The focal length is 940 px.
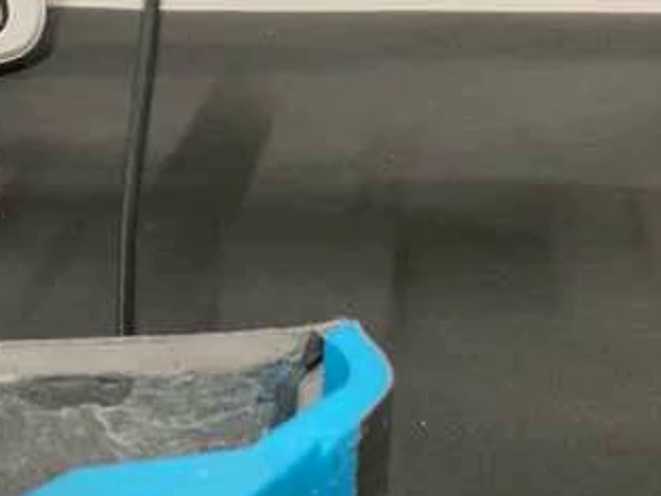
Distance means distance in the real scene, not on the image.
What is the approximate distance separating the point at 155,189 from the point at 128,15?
0.285 m

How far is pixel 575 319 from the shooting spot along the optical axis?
38.2cm

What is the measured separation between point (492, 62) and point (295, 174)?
0.201 metres

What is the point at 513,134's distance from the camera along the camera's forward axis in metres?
0.531

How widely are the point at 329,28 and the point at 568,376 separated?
1.295 ft

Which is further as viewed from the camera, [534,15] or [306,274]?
[534,15]

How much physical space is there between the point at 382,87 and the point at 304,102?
0.052 metres

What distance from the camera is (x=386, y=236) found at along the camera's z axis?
1.428ft

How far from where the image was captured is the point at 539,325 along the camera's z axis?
1.242 feet

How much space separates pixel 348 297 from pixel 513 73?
0.272 m

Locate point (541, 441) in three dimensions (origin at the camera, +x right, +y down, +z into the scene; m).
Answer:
(0.068, 0.063, 0.321)

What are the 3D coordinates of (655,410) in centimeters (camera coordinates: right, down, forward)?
(10.8, 5.5, 33.8)

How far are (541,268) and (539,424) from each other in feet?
0.331

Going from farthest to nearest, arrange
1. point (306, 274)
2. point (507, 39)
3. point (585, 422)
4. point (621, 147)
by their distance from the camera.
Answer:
point (507, 39)
point (621, 147)
point (306, 274)
point (585, 422)

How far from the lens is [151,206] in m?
0.456

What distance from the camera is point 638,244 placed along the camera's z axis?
432 mm

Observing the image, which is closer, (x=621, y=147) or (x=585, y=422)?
(x=585, y=422)

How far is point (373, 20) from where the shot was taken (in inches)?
27.36

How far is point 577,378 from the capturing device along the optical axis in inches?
13.82

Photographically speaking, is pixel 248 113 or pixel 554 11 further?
pixel 554 11

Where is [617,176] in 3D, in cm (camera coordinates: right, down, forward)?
(13.9, -3.5, 48.8)

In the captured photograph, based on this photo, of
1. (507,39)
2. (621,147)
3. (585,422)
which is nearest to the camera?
(585,422)

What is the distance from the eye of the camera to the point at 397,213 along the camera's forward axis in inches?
17.82
